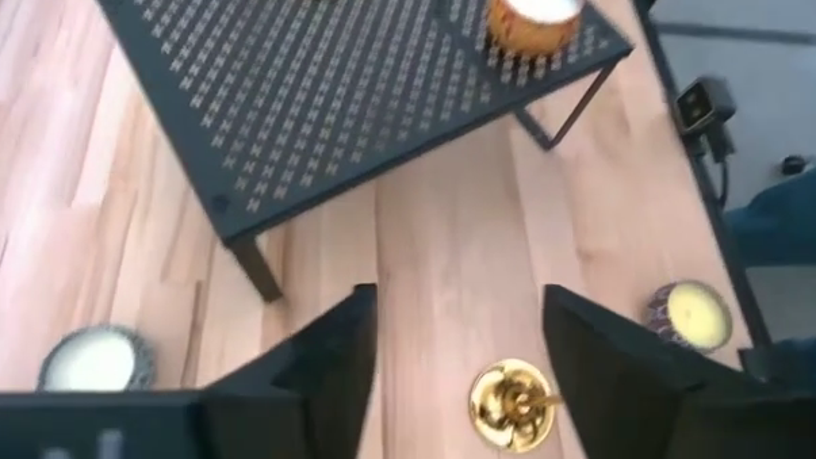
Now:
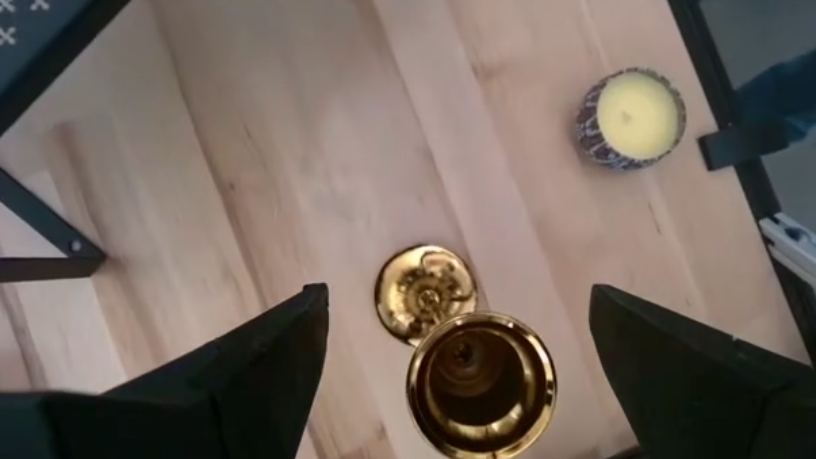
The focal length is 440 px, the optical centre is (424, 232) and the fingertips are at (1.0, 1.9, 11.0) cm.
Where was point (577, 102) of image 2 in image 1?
[649, 294]
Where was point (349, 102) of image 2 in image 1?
[486, 244]
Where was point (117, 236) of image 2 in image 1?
[294, 283]
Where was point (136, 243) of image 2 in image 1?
[305, 293]
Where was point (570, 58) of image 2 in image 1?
[645, 264]
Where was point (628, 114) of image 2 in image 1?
[690, 311]
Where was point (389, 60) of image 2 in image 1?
[521, 228]
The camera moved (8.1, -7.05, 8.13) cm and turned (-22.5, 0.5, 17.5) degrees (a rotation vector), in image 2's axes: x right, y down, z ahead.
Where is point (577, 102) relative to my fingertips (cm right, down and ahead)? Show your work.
In image 1: (649, 294)
Lens distortion: small
With the camera's turn undone = (649, 294) rotated by (22.5, -0.5, -17.5) degrees = (638, 46)
Shift in x = 638 - 577 = 61 px
Pixels from centre = 638 - 424 = 214 px
Depth = (focal length * move right - pixels from centre * move ahead) / shift = (440 * 8.1 - 214 * 8.13) / 61 = (3564 - 1739.82) / 61 = 1824.18 / 61 = 29.9 cm
Right of the camera = (x - centre x) * depth / focal length = (577 - 424) * 29.9 / 440 = 10.4 cm
Down from the camera = (y - centre y) * depth / focal length = (102 - 232) * 29.9 / 440 = -8.8 cm
From the fingertips = (right, down, depth) - fingertips = (10.4, -8.8, 29.9) - (1.0, 1.9, 11.0) = (9.4, -10.7, 18.9) cm
Between the fingers? no
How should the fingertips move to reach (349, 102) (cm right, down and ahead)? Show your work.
In image 1: (486, 244)
Lens distortion: small
With the camera's turn undone = (486, 244) rotated by (22.5, -0.5, -17.5) degrees = (460, 46)
Shift in x = 460 - 349 = 111 px
Pixels from centre = 460 - 424 = 36 px
Depth = (focal length * move right - pixels from centre * move ahead) / shift = (440 * 8.1 - 36 * 8.13) / 111 = (3564 - 292.68) / 111 = 3271.32 / 111 = 29.5 cm
Right of the camera = (x - centre x) * depth / focal length = (349 - 424) * 29.5 / 440 = -5.0 cm
Down from the camera = (y - centre y) * depth / focal length = (102 - 232) * 29.5 / 440 = -8.7 cm
From the fingertips = (right, down, depth) - fingertips = (-5.0, -8.7, 29.5) - (1.0, 1.9, 11.0) = (-6.0, -10.6, 18.5) cm
Between the fingers? no
